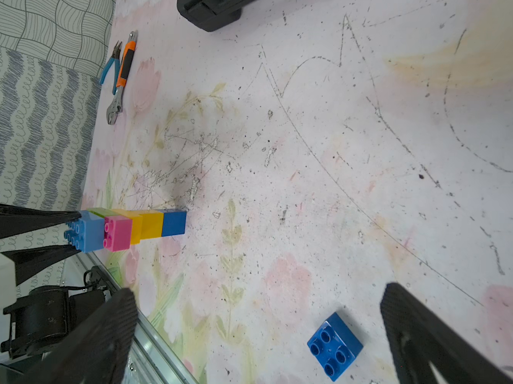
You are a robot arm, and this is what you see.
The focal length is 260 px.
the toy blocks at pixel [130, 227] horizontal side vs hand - Left.
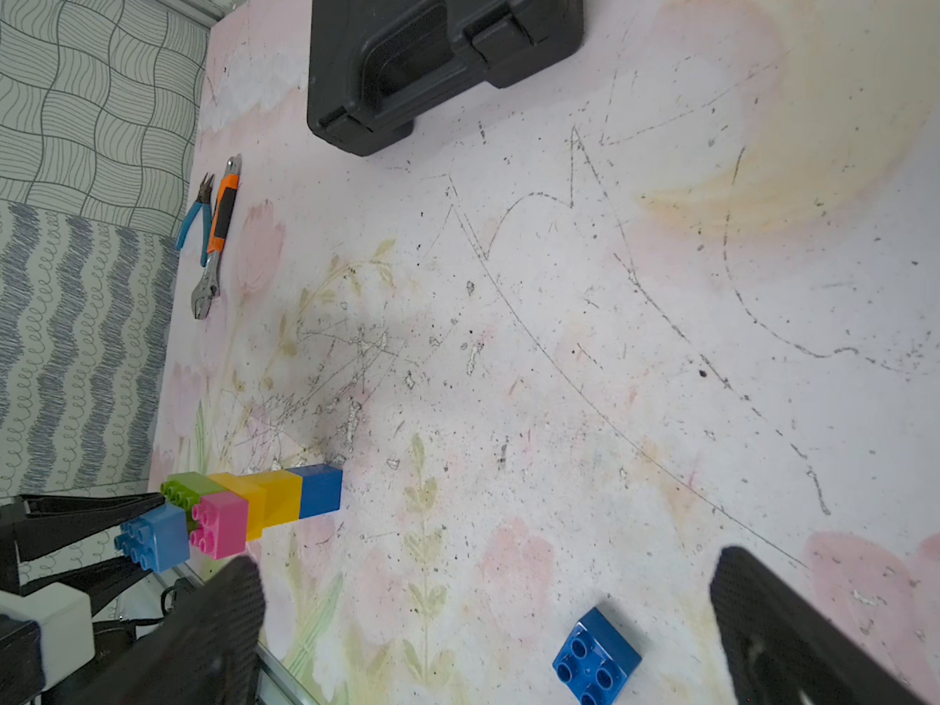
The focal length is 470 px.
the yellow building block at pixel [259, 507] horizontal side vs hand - Left.
